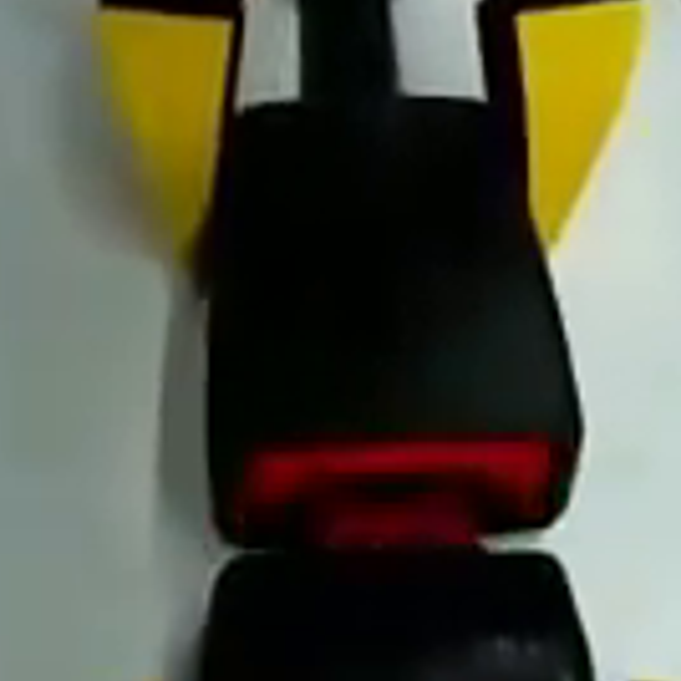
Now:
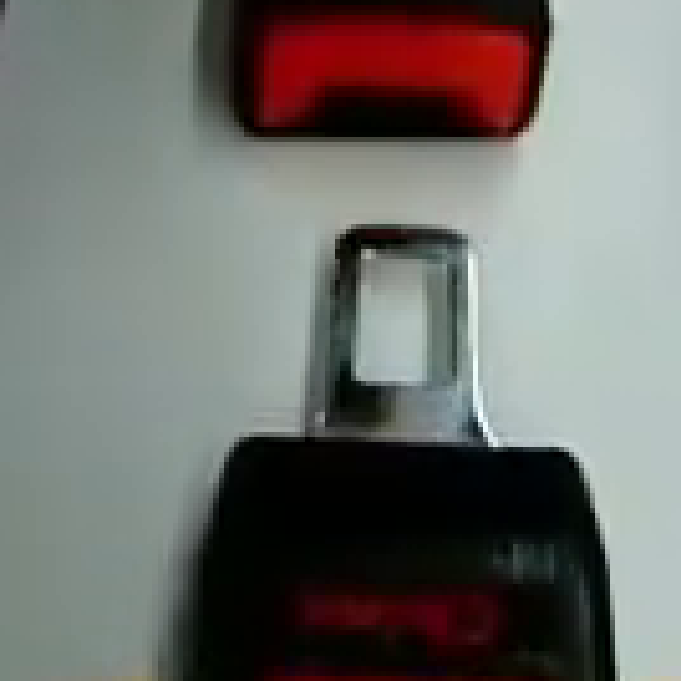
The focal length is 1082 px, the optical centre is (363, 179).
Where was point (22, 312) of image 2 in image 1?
out of view
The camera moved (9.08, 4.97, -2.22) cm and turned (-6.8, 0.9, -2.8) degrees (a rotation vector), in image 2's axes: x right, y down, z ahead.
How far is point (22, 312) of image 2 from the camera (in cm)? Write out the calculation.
Match in image 1: out of view, so can't triangulate
Depth by eye ~ 16.7 cm
